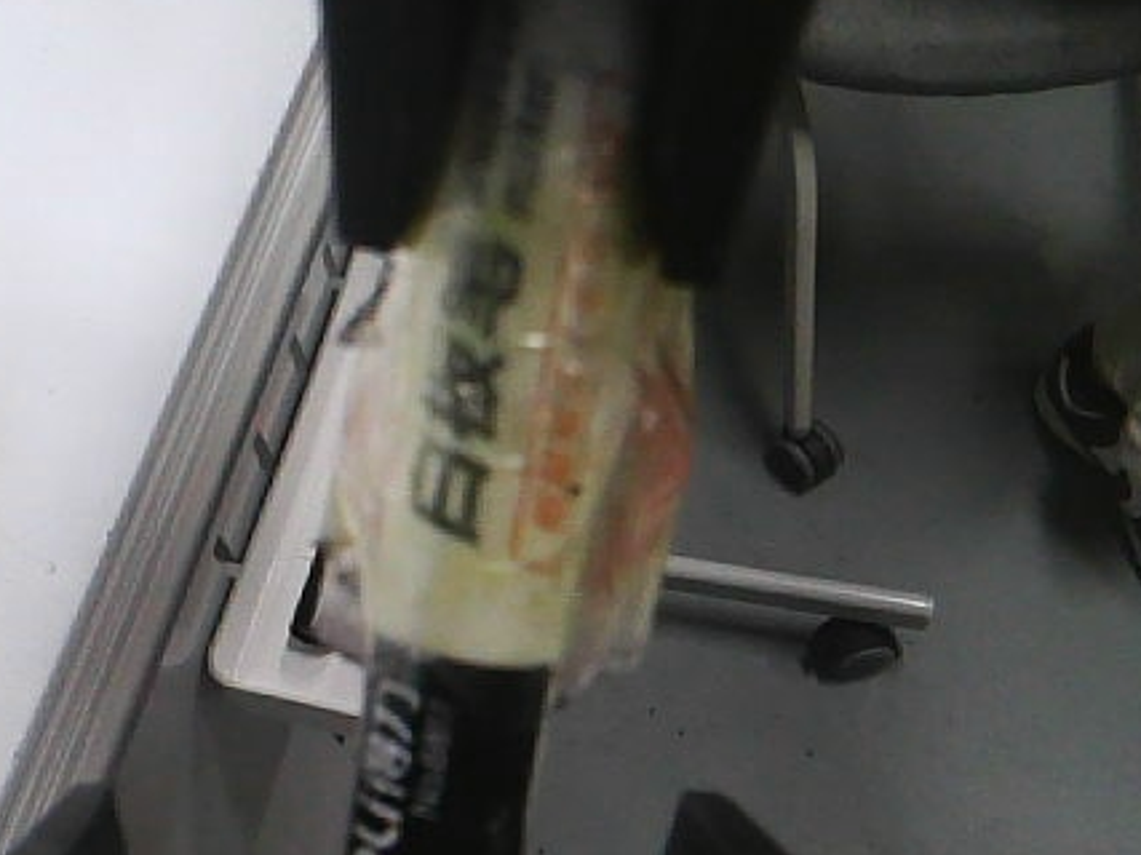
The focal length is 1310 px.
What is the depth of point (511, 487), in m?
0.091
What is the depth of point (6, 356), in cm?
26.9
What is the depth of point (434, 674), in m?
0.094
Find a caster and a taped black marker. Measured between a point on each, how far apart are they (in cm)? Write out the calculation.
Caster: pixel (802, 460), depth: about 113.0 cm
Taped black marker: pixel (447, 728), depth: about 9.5 cm
Difference across the image: about 35.2 cm
Depth difference = 113.0 - 9.5 = 103.5 cm
Distance = sqrt(difference across the image^2 + depth difference^2) = sqrt(35.2^2 + 103.5^2) = 109.3 cm
